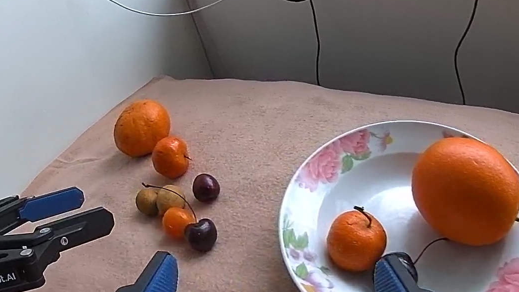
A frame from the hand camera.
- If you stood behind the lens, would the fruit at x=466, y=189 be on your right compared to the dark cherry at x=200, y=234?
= yes
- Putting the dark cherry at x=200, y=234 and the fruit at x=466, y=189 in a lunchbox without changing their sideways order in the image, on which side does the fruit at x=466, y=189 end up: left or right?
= right
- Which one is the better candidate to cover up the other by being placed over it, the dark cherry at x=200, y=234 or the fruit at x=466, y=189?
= the fruit
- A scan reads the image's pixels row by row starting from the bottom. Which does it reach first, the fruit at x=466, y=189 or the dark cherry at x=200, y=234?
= the dark cherry
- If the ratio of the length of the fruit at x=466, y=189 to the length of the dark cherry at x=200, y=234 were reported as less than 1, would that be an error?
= yes
